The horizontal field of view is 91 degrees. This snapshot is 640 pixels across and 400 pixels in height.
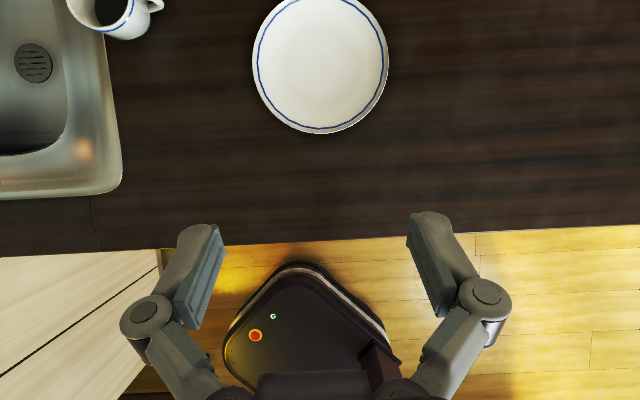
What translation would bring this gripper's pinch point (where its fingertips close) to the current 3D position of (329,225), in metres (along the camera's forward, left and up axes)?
(0.292, -0.014, -0.021)

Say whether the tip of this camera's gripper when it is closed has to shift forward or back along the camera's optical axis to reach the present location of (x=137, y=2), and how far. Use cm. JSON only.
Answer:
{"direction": "forward", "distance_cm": 21.0}

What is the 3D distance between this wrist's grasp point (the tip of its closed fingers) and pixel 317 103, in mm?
295

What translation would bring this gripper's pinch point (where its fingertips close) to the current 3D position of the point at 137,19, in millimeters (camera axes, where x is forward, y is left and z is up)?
(218, 195, 207)

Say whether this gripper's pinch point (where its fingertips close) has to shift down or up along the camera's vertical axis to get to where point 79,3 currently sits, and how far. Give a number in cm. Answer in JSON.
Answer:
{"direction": "up", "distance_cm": 22.0}

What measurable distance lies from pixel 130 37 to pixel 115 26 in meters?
0.034

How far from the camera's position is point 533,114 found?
0.386m

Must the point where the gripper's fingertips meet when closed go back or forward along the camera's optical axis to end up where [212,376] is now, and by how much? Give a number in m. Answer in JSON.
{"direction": "back", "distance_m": 0.045}

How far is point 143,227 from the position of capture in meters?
0.414

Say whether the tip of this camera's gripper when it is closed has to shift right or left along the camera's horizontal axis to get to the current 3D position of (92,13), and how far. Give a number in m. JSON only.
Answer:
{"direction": "left", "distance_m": 0.250}

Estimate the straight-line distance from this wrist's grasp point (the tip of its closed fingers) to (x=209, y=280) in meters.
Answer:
0.041

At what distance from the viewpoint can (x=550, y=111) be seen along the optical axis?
1.265 ft

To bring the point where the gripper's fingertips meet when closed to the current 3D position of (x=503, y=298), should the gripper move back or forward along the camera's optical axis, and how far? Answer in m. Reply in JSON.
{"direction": "back", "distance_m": 0.038}

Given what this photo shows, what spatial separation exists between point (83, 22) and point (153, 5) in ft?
0.236

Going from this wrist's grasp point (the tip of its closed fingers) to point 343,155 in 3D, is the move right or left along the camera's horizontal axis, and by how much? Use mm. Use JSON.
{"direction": "right", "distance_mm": 32}

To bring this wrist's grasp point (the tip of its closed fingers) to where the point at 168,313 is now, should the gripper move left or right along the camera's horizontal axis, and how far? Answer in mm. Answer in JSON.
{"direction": "left", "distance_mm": 39}

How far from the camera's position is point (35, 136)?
1.785ft

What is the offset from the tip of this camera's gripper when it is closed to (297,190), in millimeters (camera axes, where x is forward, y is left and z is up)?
(285, 27, 25)

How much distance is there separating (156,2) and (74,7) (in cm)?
8.1

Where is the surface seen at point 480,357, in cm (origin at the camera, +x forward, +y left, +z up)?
(142.3, -72.9, -71.5)
